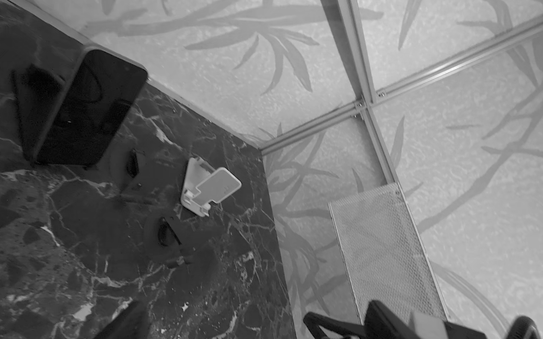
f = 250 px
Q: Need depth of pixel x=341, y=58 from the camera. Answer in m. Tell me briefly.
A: Depth: 0.617 m.
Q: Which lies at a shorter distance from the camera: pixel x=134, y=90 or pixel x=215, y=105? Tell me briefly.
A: Looks like pixel x=134, y=90.
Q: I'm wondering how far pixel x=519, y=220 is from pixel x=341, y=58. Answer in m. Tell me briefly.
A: Looks like 0.535 m.
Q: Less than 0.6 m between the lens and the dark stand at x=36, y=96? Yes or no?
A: Yes
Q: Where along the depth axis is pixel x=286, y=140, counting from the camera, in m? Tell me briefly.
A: Pixel x=286, y=140 sits about 0.879 m away.
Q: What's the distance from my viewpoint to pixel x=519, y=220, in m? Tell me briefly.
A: I'd say 0.593 m.
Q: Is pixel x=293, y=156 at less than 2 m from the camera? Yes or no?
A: Yes
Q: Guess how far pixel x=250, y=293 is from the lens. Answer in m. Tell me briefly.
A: 0.566 m from the camera.
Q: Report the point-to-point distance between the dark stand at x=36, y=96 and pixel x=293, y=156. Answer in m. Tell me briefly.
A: It's about 0.698 m.
